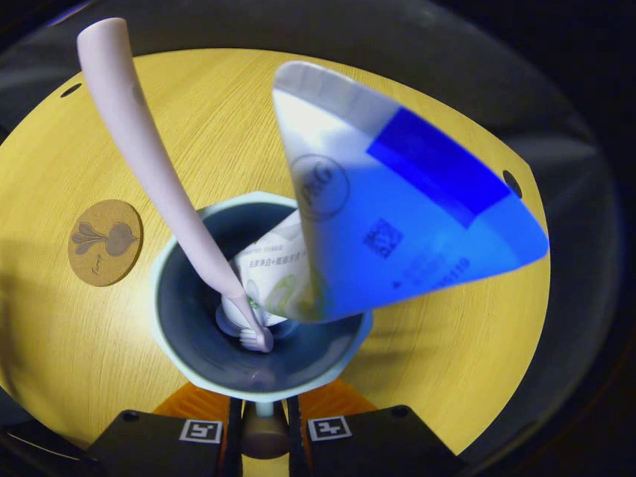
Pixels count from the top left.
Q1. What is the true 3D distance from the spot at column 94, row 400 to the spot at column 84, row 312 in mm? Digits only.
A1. 100

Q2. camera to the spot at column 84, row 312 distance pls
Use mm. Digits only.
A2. 114

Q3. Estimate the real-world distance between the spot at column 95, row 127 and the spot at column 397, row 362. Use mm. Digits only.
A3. 425

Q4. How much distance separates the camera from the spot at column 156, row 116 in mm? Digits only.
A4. 183

